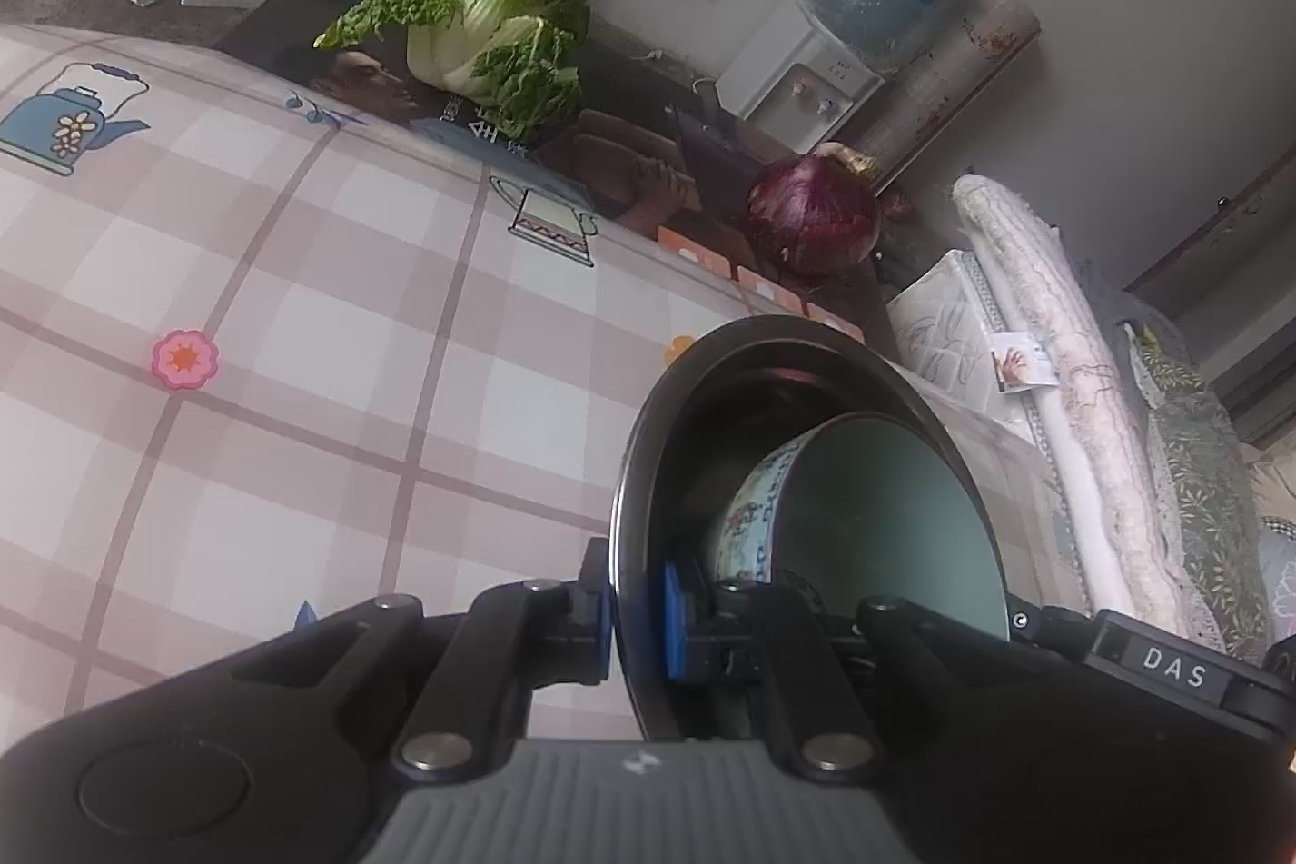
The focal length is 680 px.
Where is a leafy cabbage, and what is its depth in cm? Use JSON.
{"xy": [479, 22], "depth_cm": 33.6}
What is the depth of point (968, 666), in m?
0.07
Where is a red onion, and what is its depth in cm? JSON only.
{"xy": [816, 217], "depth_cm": 43.5}
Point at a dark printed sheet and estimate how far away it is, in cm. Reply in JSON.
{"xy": [634, 158], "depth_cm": 46.1}
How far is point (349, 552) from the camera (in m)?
0.17
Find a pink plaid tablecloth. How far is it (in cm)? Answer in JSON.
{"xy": [271, 285], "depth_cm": 19.4}
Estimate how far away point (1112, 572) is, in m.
0.40
